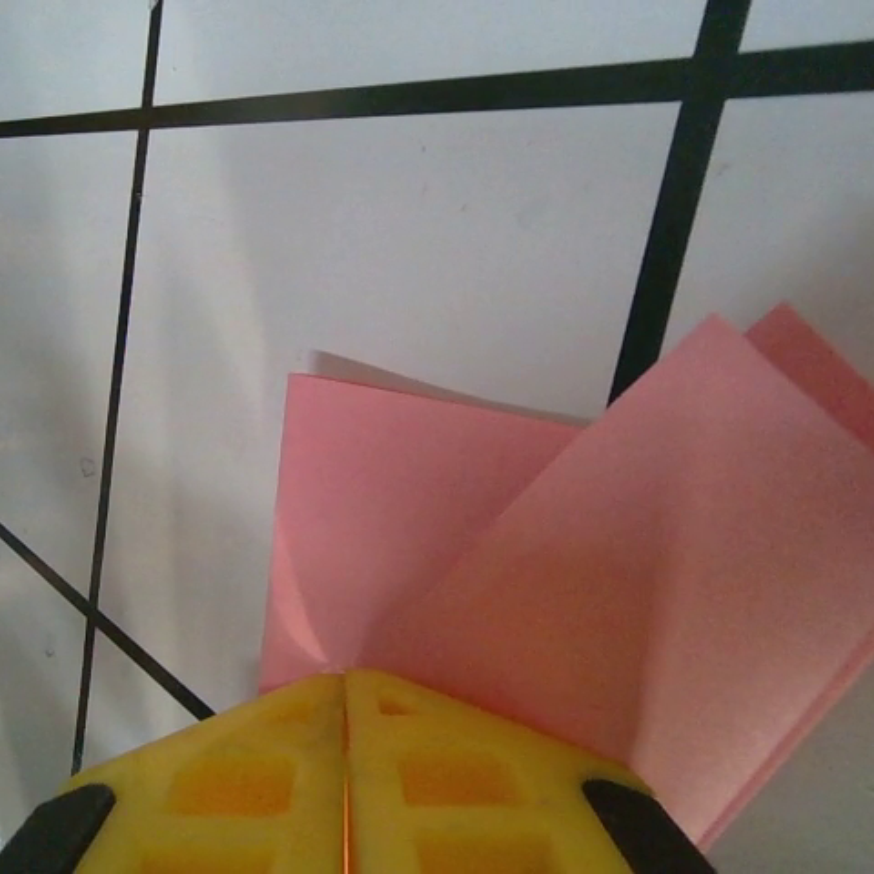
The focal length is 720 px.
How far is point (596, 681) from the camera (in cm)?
7.1
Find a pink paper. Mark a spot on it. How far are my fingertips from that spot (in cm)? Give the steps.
Where the fingertips would meet: at (346, 710), depth ~ 9.3 cm
Pink paper: at (685, 587), depth ~ 6.5 cm
Ahead = object depth - fingertip depth = 6.5 - 9.3 = -2.8 cm
Right of the fingertips ~ 3.0 cm
Down from the fingertips ~ -2.1 cm
Total distance = sqrt(ahead**2 + right**2 + down**2) = sqrt((-2.8)**2 + 3.0**2 + (-2.1)**2) = 4.6 cm
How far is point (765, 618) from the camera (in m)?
0.061
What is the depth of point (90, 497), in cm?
15.2
